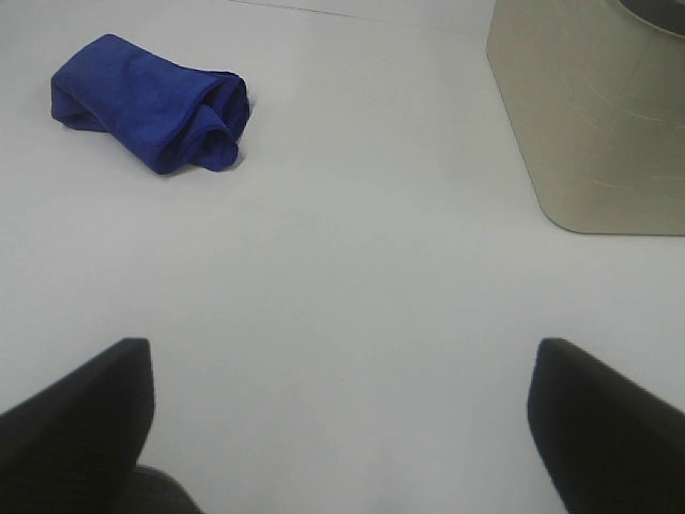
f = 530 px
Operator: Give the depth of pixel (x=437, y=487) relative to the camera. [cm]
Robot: 35
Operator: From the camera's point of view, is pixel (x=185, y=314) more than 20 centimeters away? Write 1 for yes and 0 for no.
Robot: 1
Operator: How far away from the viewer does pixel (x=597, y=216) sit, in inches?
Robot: 18
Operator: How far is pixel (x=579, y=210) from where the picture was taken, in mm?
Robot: 449
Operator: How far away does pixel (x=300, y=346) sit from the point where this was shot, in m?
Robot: 0.41
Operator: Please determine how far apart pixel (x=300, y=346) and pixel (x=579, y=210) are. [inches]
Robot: 10
